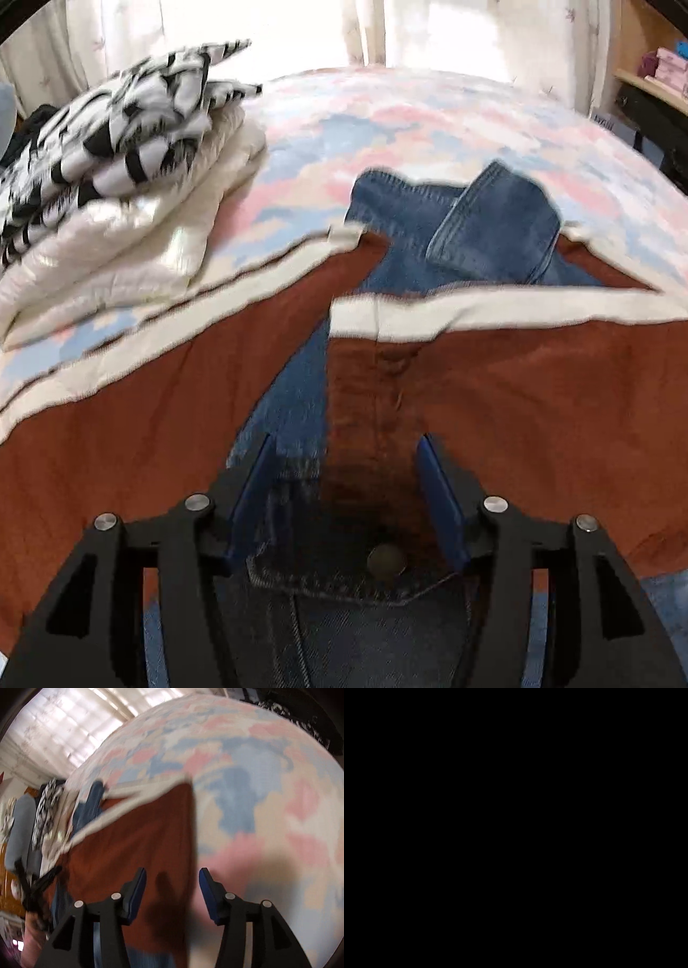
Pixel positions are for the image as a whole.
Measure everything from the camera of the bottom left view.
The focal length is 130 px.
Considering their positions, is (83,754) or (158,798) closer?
(158,798)

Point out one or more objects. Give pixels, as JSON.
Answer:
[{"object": "dark patterned cloth", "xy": [300, 722]}]

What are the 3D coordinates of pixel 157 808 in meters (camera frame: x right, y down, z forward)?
(-0.022, -0.043, 0.201)

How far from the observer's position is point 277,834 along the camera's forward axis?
11.2 centimetres

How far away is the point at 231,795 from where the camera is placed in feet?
0.522

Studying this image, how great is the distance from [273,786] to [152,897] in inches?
8.33

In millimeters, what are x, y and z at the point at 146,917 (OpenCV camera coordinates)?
(-31, 96, 132)

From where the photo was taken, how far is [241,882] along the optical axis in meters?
0.116

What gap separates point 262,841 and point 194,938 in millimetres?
130

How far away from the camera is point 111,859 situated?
196mm

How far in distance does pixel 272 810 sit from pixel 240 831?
5.1cm

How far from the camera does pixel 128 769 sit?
0.325 meters

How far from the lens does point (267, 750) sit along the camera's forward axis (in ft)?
0.486

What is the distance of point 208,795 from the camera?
0.177 meters

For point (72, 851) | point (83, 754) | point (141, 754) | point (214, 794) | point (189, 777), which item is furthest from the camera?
point (83, 754)

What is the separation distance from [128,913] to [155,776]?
0.830 feet

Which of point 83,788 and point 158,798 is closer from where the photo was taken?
point 158,798

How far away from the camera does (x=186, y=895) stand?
0.439ft
